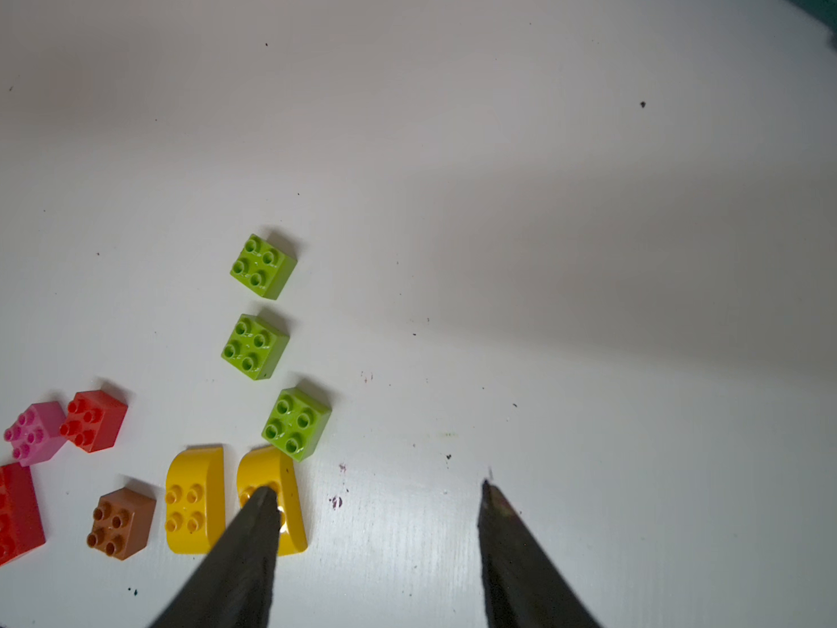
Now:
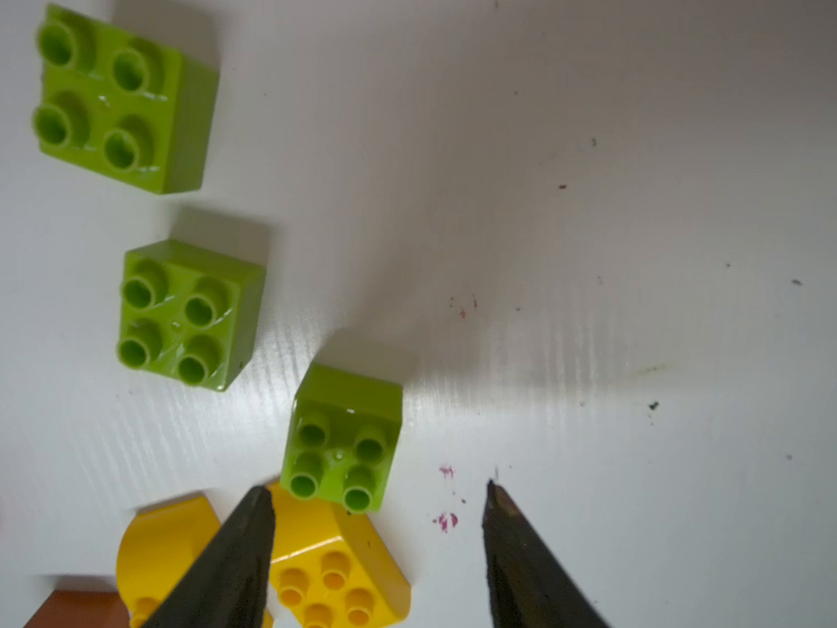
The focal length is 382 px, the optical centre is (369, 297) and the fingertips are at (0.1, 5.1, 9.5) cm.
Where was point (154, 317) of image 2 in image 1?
[241, 340]
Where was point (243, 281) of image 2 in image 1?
[278, 336]
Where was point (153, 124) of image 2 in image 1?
[268, 274]
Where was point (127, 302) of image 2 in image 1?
[234, 331]
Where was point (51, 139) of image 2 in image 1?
[235, 271]
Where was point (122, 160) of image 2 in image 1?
[255, 283]
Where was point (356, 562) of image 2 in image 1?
[282, 498]
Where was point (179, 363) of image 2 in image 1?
[243, 362]
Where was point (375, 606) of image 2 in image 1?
[284, 529]
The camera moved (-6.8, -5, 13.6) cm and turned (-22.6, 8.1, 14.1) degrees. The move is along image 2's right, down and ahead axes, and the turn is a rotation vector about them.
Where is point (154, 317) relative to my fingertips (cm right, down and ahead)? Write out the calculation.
Match in image 1: (241, 340)
Lens distortion: small
With the camera's turn undone = (241, 340) rotated by (22.6, -8.1, -14.1) degrees = (171, 226)
Disparity in y = 226 − 317 = -91 px
Pixels from centre = 226 − 297 = -71 px
Depth = (focal length × move down − pixels from centre × move ahead) / disparity = (382 × (-5) − (-71) × 13.6) / (-91) = (-1910 − (-965.6)) / (-91) = -944.4 / (-91) = 10.4 cm
Right of the camera = (x − centre x) × depth / focal length = (154 − 369) × 10.4 / 382 = -5.9 cm
Down from the camera = (y − centre y) × depth / focal length = (317 − 297) × 10.4 / 382 = 0.5 cm
Offset = (right, down, depth) − fingertips = (-5.9, 0.5, 10.4) − (0.1, 5.1, 9.5) = (-6.0, -4.6, 0.9) cm
Would closing now pinch that exact spot? no
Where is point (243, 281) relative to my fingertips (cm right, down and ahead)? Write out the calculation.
Match in image 1: (278, 336)
Lens distortion: small, but non-square pixels can throw off triangulation
Estimated depth ≈ 10.4 cm
Right of the camera = (x − centre x) × depth / focal length = (243 − 369) × 10.4 / 382 = -3.4 cm
Down from the camera = (y − centre y) × depth / focal length = (281 − 297) × 10.4 / 382 = -0.4 cm
Offset = (right, down, depth) − fingertips = (-3.4, -0.4, 10.4) − (0.1, 5.1, 9.5) = (-3.5, -5.5, 0.9) cm
Would closing now pinch that exact spot? no
